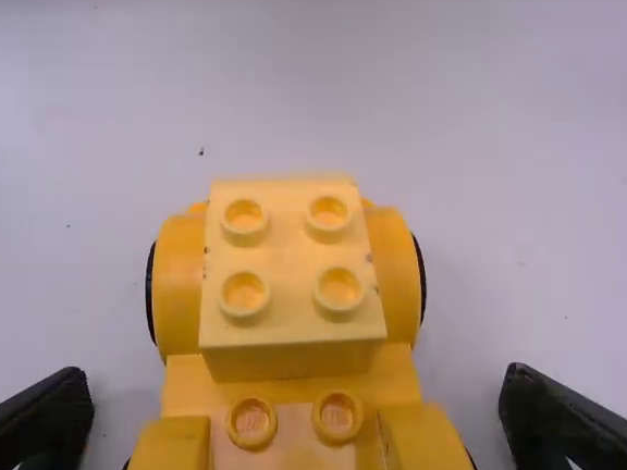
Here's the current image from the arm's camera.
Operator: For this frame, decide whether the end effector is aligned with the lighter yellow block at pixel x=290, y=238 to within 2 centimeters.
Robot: Nope.
